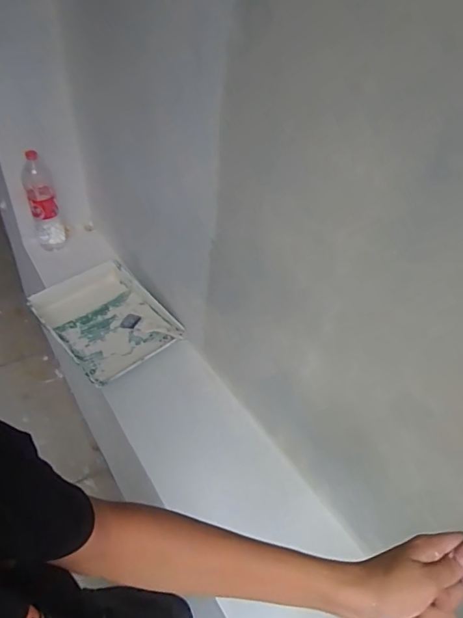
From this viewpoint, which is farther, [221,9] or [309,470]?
[309,470]

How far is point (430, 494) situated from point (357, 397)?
0.557ft

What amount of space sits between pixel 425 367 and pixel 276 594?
13.41 inches

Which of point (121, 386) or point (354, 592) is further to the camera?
point (121, 386)

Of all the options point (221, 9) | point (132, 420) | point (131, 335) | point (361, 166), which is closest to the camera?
point (361, 166)

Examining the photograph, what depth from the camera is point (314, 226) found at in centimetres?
74.9

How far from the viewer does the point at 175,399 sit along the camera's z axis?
41.65 inches

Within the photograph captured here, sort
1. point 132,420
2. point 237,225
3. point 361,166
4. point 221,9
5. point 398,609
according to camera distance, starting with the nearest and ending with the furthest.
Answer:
point 398,609
point 361,166
point 221,9
point 237,225
point 132,420

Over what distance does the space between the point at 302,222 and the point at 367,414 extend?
33.9 cm

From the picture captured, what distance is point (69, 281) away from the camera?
49.34 inches

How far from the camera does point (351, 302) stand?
2.222 feet

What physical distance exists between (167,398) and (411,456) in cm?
57.7

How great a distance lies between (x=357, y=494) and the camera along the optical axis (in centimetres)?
79.4

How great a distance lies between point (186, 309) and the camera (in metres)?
1.178

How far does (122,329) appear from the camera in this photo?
1198 millimetres

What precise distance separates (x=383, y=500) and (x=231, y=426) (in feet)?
1.250

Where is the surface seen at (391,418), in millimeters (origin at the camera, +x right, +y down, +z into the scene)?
(243, 166, 678)

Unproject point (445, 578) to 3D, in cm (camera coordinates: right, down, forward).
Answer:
(18.1, 22.9, 38.0)

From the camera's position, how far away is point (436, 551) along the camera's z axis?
0.394 meters

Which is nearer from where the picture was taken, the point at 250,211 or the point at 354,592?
the point at 354,592

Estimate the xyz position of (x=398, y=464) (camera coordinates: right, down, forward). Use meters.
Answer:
(0.256, 0.239, 0.686)

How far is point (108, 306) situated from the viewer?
125.2cm

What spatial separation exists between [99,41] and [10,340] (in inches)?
49.57
